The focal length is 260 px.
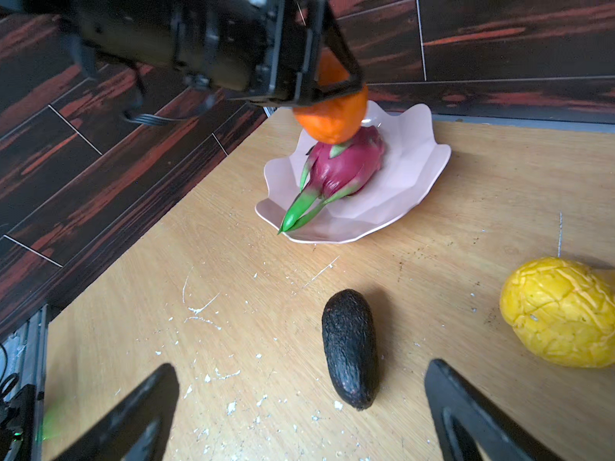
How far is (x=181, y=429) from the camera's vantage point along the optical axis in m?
0.276

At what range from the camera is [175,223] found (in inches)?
21.42

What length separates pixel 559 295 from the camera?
0.181m

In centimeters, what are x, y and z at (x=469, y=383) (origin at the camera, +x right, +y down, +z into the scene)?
(5.1, 4.5, 8.5)

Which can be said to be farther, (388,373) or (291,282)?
(291,282)

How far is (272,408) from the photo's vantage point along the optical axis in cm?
25.5

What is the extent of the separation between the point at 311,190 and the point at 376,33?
28.7 cm

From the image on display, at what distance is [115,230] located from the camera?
23.50 inches

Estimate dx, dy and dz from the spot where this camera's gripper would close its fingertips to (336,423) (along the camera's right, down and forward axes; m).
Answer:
(0.029, 0.108, 0.134)

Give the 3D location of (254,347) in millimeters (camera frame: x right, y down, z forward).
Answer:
(-63, 128, 301)

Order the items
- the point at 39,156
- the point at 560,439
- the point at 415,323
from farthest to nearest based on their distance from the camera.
the point at 39,156 > the point at 415,323 > the point at 560,439

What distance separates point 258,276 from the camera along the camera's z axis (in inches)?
14.37

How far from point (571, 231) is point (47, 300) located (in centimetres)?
90.1

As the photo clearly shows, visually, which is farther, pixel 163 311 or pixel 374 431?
pixel 163 311

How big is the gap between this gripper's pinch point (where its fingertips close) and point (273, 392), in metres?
0.201

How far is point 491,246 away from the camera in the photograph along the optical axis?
0.891ft

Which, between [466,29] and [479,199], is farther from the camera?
[466,29]

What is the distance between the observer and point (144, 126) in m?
0.570

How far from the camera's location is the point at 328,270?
0.326 meters

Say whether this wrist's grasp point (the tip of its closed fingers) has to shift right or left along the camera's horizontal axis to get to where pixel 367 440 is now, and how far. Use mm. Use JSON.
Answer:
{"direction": "right", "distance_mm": 53}

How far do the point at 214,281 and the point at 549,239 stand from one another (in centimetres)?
40.1

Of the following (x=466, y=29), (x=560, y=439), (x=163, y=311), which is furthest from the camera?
(x=163, y=311)

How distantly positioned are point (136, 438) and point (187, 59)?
0.185 metres

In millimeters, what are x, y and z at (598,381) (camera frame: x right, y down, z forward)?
(201, 98, 190)

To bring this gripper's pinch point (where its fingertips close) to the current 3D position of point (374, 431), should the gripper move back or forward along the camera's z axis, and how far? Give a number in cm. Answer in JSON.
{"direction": "forward", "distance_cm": 12.1}

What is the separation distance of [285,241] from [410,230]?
0.172 meters

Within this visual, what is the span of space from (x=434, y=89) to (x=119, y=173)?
2.146ft
